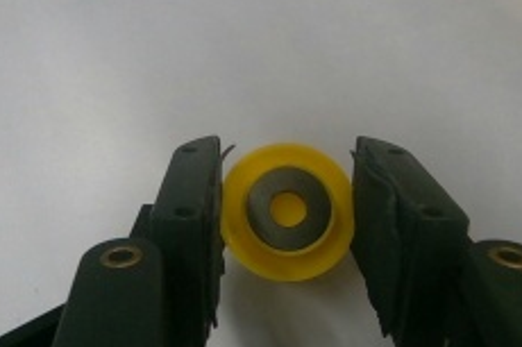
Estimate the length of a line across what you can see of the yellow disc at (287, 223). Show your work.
Actual size ≈ 2.5 cm
Edge pixels: (287, 144), (287, 280)
Apparent size = 280 − 144 = 136 px
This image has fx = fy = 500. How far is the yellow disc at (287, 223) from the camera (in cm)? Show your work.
Depth = focal length × actual size / apparent size = 500 × 2.5 / 136 = 9.2 cm
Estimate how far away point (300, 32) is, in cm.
15.6
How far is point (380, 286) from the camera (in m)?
0.081
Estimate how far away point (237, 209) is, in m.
0.090
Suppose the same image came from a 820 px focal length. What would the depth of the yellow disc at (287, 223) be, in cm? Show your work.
Depth = focal length × actual size / apparent size = 820 × 2.5 / 136 = 15.1 cm
